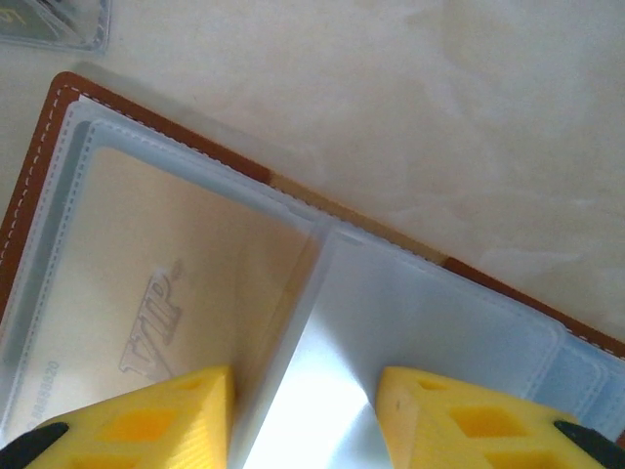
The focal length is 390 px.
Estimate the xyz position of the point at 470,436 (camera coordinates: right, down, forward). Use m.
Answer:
(0.029, 0.036, 0.070)

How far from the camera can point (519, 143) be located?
85mm

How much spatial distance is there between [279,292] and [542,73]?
0.244ft

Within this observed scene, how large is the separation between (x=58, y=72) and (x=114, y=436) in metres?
0.087

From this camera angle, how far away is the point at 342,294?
8.2 cm

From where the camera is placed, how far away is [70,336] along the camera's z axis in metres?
0.095

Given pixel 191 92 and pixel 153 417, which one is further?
pixel 191 92

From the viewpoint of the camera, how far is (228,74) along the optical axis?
0.298ft

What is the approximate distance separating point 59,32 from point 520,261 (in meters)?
0.123

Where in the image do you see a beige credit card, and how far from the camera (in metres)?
(146, 313), 0.091 metres

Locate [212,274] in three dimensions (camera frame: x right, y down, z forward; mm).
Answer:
(-23, 8, 87)

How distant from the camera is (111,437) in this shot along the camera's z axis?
0.064 meters

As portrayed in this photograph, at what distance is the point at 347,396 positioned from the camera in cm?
8.7

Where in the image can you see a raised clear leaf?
(391, 332)

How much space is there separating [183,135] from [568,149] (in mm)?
88

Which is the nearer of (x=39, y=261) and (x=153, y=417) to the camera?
(x=153, y=417)

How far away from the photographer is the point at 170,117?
94 mm

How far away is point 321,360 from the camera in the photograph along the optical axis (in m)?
0.085
